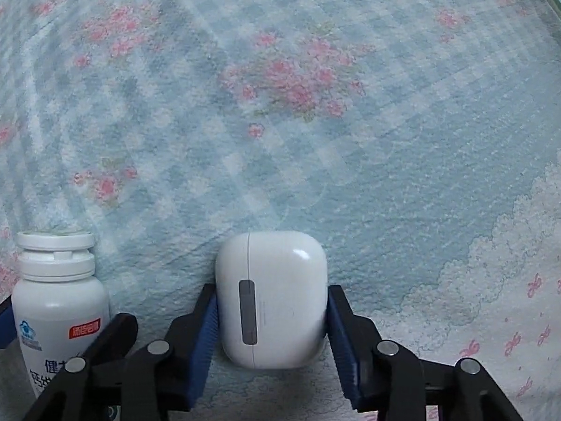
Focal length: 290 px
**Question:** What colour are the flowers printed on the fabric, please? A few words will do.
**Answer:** Pink.

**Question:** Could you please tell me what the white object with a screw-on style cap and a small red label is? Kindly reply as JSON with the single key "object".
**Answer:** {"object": "bottle"}

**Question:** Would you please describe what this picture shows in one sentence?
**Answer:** A two-fingered gripper is positioned around a small white rounded case, with a white bottle to its left, on a light blue fabric patterned with checks, pink flowers and lace.

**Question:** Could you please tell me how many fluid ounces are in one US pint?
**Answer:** There are 16 US fluid ounces in one US pint.

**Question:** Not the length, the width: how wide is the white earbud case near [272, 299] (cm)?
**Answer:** about 4.3 centimetres

